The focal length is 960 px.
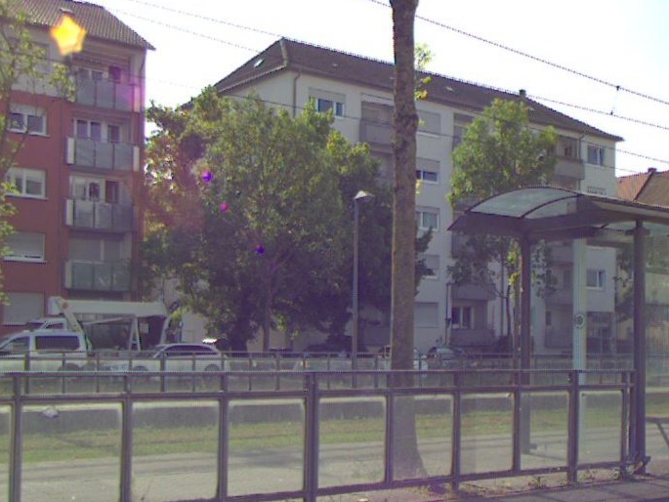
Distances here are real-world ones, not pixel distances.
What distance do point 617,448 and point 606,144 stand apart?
6032 cm

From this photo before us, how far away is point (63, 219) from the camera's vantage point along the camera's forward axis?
139 feet

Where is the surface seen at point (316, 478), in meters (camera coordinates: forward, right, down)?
(6.77, -0.13, 1.56)

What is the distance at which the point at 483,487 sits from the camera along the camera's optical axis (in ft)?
25.0

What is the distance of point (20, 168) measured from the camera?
136ft

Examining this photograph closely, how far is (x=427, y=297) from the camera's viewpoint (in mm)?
55588

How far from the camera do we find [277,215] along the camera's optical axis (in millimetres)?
36248

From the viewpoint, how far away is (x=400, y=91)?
855 cm

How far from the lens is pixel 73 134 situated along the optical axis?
4421 centimetres

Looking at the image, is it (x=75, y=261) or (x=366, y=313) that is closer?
(x=75, y=261)

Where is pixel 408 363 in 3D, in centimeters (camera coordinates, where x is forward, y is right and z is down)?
(732, 57, 83)

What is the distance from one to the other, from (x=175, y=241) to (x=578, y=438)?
26343 mm

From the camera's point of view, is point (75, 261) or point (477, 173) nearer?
point (477, 173)

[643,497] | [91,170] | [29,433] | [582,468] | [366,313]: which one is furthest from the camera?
[366,313]

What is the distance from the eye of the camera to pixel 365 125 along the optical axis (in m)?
52.7

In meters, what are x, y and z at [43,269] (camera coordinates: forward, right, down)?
(41.62, -12.68, 0.77)

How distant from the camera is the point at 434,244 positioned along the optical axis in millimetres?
56133

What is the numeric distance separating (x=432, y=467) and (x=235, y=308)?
38.1 meters

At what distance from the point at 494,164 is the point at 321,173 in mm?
8826

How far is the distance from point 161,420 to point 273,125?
2000 cm

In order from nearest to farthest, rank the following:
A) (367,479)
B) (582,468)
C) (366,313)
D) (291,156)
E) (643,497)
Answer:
(367,479)
(643,497)
(582,468)
(291,156)
(366,313)

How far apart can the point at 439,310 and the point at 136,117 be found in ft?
69.0

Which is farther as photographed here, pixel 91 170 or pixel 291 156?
pixel 91 170
